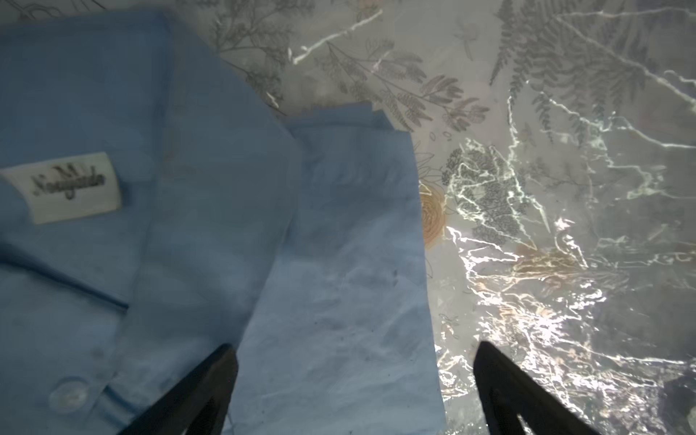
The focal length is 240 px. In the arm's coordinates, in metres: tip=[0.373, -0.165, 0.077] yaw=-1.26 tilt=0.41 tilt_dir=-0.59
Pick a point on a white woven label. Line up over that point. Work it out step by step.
White woven label: at (71, 186)
Where the gripper would land: (322, 289)
Error right in the picture ≈ -0.102 m
Error up in the picture ≈ 0.059 m
Picture right, in the arm's axes = (cos(yaw), sin(yaw)) = (cos(-1.26), sin(-1.26)) = (0.306, -0.952)
Picture up, in the arm's axes = (-sin(yaw), cos(yaw)) = (0.952, 0.306)
Move = error right · picture right + error up · picture up = -0.102 · (0.306, -0.952) + 0.059 · (0.952, 0.306) = (0.025, 0.115) m
New position = tip + move = (0.373, -0.165) + (0.025, 0.115) = (0.398, -0.050) m
Distance to move = √(0.025² + 0.115²) = 0.118 m
Already lined up (within 0.02 m)? 0.118 ≥ 0.02, so no
